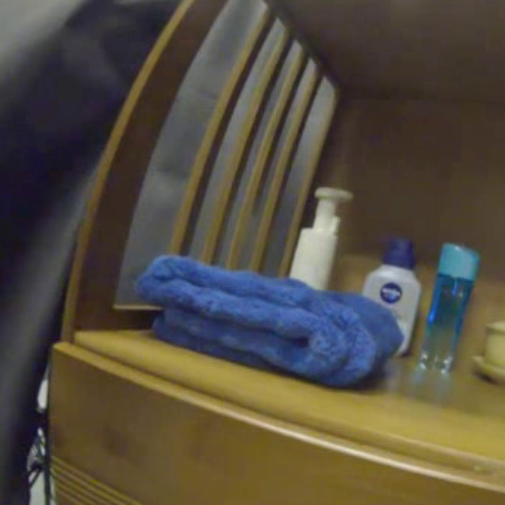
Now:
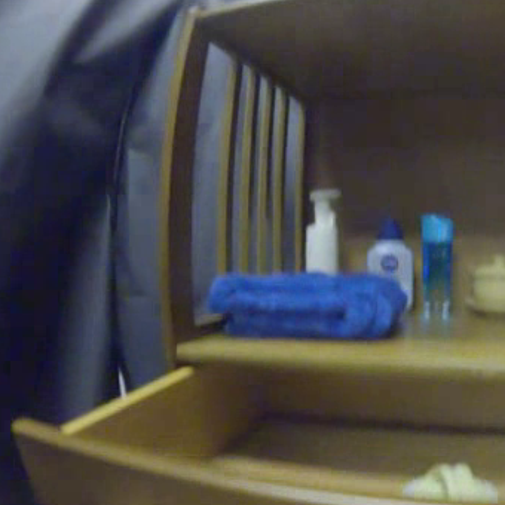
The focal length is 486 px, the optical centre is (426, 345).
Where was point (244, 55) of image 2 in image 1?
[281, 8]
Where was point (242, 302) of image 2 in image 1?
[178, 293]
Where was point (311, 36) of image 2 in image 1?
out of view
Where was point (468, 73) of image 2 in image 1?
out of view
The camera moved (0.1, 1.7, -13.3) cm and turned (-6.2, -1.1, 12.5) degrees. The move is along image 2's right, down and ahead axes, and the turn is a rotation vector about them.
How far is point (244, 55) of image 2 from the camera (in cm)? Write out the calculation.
In image 1: (281, 8)
Lens distortion: too large to triangulate
Depth by eye ~ 44.6 cm
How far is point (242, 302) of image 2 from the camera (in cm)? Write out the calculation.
In image 1: (178, 293)
Lens distortion: too large to triangulate
Depth by eye ~ 42.2 cm
